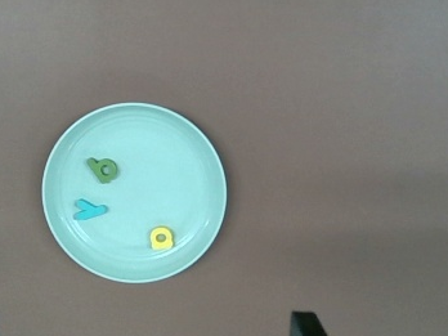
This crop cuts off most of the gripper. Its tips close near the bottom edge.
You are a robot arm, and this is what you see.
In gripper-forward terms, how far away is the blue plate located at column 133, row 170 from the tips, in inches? Around 15.3 inches forward.
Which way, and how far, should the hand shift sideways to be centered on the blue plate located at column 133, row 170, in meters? Should be 0.038 meters to the left.
